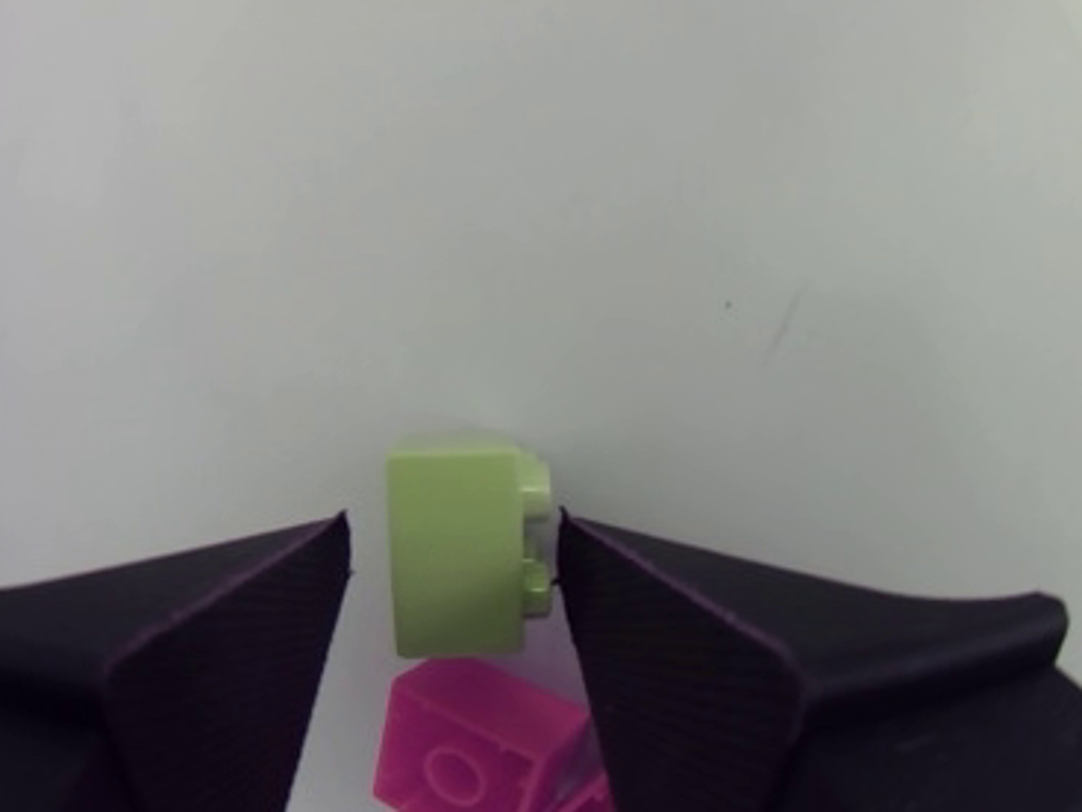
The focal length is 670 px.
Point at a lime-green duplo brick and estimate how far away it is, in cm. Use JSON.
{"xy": [468, 489], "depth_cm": 9.0}
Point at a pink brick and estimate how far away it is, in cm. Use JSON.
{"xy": [483, 739], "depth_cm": 10.2}
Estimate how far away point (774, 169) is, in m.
0.095
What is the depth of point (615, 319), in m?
0.110
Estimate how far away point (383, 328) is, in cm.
13.9
